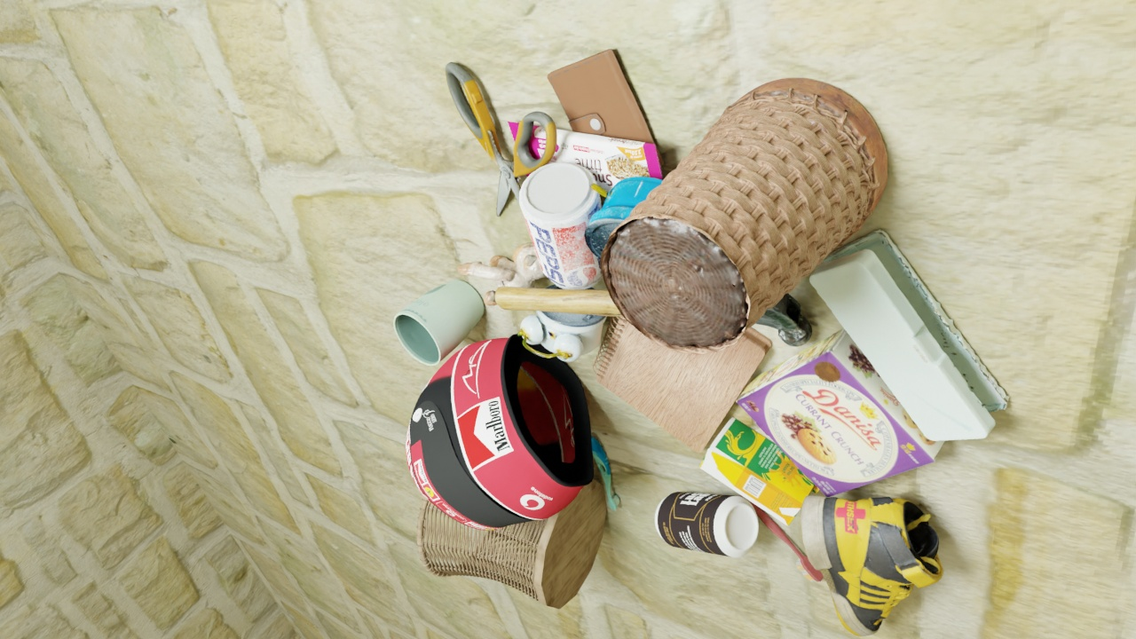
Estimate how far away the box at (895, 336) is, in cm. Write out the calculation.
Edge pixels: (842, 247), (984, 438)
True span ≈ 20.8 cm
Span in the image = sqrt((984 - 842)^2 + (438 - 247)^2) = 238 px
Focal length ≈ 810 px
Depth = focal length * true span / span in the image = 810 * 20.8 / 238 = 70.8 cm
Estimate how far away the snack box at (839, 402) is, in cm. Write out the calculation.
Edge pixels: (789, 358), (891, 476)
True span ≈ 15.7 cm
Span in the image = sqrt((891 - 789)^2 + (476 - 358)^2) = 156 px
Depth = focal length * true span / span in the image = 810 * 15.7 / 156 = 81.5 cm
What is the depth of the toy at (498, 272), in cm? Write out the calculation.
Edge pixels: (461, 274), (532, 246)
True span ≈ 9.2 cm
Span in the image = sqrt((532 - 461)^2 + (274 - 246)^2) = 76 px
Depth = focal length * true span / span in the image = 810 * 9.2 / 76 = 98.1 cm
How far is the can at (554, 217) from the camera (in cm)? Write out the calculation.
Edge pixels: (547, 163), (590, 287)
True span ≈ 13.6 cm
Span in the image = sqrt((590 - 547)^2 + (287 - 163)^2) = 131 px
Depth = focal length * true span / span in the image = 810 * 13.6 / 131 = 84.1 cm
